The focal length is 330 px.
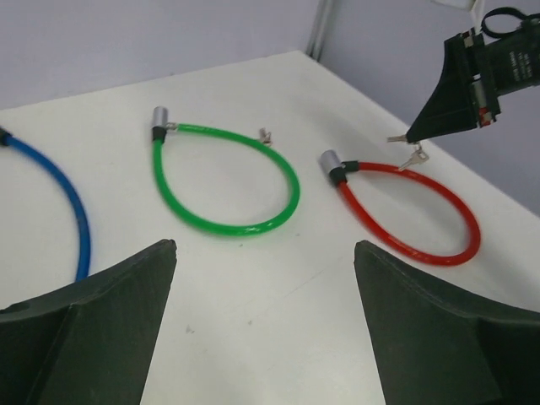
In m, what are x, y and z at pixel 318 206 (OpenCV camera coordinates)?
(0.063, -0.001, 0.451)

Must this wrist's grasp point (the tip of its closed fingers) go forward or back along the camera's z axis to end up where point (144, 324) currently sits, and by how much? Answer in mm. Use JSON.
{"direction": "back", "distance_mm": 35}

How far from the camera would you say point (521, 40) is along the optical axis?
1.031ft

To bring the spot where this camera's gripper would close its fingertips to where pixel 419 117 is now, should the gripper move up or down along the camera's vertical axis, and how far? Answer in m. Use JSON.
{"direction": "up", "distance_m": 0.127}

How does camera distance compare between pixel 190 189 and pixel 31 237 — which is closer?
pixel 31 237

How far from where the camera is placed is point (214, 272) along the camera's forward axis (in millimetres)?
361

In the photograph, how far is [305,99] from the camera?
631 mm

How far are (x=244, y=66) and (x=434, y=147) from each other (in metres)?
0.408

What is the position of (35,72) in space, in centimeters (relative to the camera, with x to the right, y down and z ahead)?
(-34.1, -19.4, 46.5)

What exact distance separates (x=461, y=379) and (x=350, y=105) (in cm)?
63.4

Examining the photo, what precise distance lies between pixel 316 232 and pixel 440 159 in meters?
0.312

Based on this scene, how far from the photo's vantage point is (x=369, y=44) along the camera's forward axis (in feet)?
2.267

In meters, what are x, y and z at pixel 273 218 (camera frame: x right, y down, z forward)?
(0.002, 0.015, 0.405)

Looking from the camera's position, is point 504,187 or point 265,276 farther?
point 504,187

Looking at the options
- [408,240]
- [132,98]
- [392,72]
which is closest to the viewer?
[408,240]

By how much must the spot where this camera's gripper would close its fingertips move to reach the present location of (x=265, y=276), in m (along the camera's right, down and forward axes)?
(-0.004, 0.059, 0.219)

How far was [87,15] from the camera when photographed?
45.9cm

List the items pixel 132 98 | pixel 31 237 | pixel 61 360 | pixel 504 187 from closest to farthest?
pixel 61 360 < pixel 31 237 < pixel 132 98 < pixel 504 187

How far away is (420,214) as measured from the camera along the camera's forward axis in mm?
476

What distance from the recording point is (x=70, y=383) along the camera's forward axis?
0.073 m

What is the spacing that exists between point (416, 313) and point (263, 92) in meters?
0.589

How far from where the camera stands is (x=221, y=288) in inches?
13.78

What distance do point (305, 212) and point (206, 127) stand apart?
8.10 inches

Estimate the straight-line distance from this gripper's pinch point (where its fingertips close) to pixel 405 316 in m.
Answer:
0.070

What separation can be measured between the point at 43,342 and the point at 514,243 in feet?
1.863

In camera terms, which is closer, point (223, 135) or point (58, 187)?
point (58, 187)

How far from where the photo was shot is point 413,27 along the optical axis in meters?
0.608
